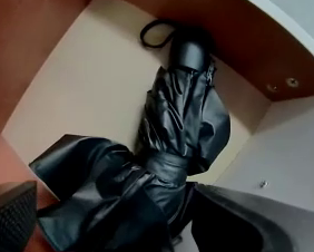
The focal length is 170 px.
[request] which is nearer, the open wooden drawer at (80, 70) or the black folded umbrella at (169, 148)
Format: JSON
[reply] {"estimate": "black folded umbrella"}
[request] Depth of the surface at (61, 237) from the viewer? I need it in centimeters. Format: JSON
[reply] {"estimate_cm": 9.6}
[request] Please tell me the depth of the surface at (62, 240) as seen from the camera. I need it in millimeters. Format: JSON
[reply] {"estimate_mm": 97}
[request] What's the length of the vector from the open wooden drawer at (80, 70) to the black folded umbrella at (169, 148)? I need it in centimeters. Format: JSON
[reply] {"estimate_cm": 14.8}
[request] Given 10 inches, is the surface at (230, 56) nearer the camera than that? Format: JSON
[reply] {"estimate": true}
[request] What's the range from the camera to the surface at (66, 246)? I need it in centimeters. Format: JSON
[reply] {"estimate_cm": 10.0}
